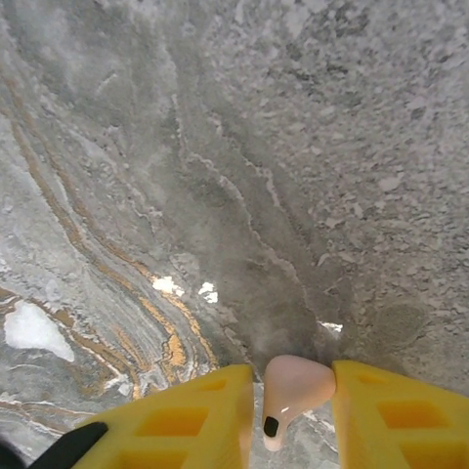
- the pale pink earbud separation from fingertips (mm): 8
